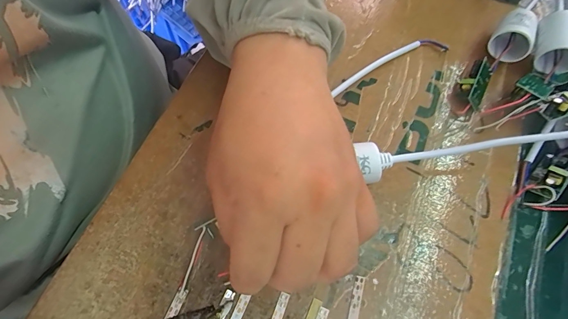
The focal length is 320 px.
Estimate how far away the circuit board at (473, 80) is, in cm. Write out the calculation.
Opposite edges: (487, 56), (468, 104)
Physical span ≈ 4.1 cm
Apparent span = √((487 − 468)² + (104 − 56)²) = 52 px
Distance = focal length × physical span / apparent span = 320 × 4.1 / 52 = 25.2 cm
